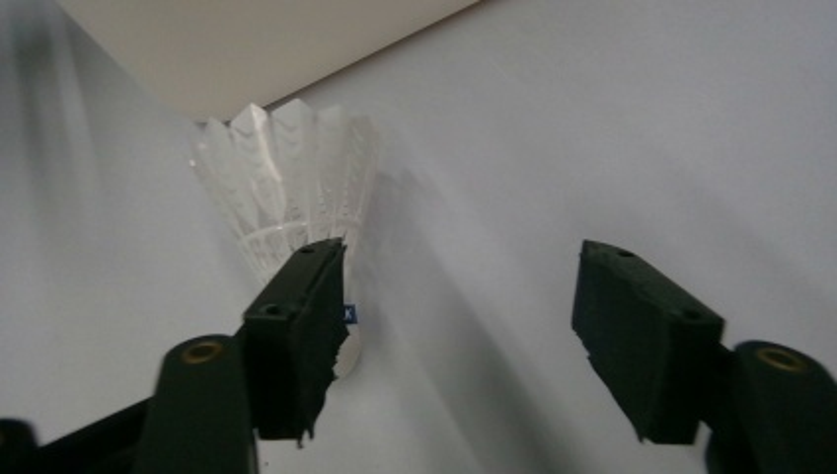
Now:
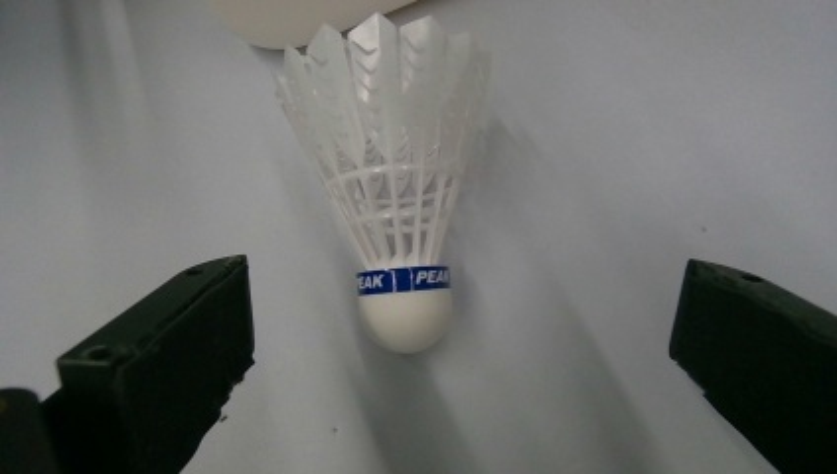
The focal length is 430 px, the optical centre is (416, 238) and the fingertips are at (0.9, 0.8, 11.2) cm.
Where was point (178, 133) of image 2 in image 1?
[128, 204]
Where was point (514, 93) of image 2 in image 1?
[420, 145]
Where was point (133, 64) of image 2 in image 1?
[88, 144]
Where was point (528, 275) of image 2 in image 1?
[434, 305]
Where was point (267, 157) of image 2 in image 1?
[207, 219]
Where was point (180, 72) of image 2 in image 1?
[131, 149]
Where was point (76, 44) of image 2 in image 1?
[37, 129]
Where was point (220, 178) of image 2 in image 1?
[165, 242]
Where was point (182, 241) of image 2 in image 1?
[131, 302]
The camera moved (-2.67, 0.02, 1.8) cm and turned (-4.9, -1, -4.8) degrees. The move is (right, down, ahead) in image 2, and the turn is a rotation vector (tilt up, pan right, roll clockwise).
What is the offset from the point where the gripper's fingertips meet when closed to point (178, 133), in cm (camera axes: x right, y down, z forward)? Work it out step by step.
Same point in image 1: (128, 204)
Lens distortion: small
Without the rotation = (128, 204) rotated by (4.9, 1, 4.8) degrees = (141, 143)
Disparity in x = 141 - 178 = -37 px
Pixels from centre = 141 - 416 = -275 px
Depth = (focal length · move right - pixels from centre · move ahead) / disparity = (430 · (-2.67) - (-275) · 1.8) / (-37) = (-1148.1 - (-495)) / (-37) = -653.1 / (-37) = 17.7 cm
Right of the camera = (x - centre x) · depth / focal length = (178 - 416) · 17.7 / 430 = -9.8 cm
Down from the camera = (y - centre y) · depth / focal length = (133 - 238) · 17.7 / 430 = -4.3 cm
Offset = (right, down, depth) - fingertips = (-9.8, -4.3, 17.7) - (0.9, 0.8, 11.2) = (-10.7, -5.1, 6.5) cm
Between the fingers? no
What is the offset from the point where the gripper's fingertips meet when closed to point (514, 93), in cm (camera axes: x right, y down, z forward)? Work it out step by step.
Same point in image 1: (420, 145)
Lens distortion: small
Without the rotation = (420, 145) rotated by (4.9, 1, 4.8) degrees = (437, 107)
Disparity in x = 437 - 514 = -77 px
Pixels from centre = 437 - 416 = 21 px
Depth = (focal length · move right - pixels from centre · move ahead) / disparity = (430 · (-2.67) - 21 · 1.8) / (-77) = (-1148.1 - 37.8) / (-77) = -1185.9 / (-77) = 15.4 cm
Right of the camera = (x - centre x) · depth / focal length = (514 - 416) · 15.4 / 430 = 3.5 cm
Down from the camera = (y - centre y) · depth / focal length = (93 - 238) · 15.4 / 430 = -5.2 cm
Offset = (right, down, depth) - fingertips = (3.5, -5.2, 15.4) - (0.9, 0.8, 11.2) = (2.6, -6.0, 4.2) cm
Between the fingers? no
